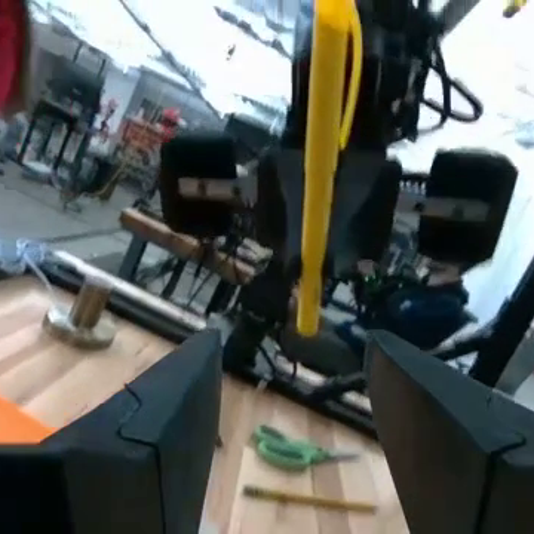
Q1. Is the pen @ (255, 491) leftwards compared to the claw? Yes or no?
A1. yes

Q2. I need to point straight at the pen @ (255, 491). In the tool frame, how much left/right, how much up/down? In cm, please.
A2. left 1.3 cm and down 32.8 cm

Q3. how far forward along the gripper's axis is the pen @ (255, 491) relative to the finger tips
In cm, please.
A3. 29.2 cm

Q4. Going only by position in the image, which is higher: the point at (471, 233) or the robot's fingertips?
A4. the point at (471, 233)

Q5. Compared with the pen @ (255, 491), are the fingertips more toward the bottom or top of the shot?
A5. top

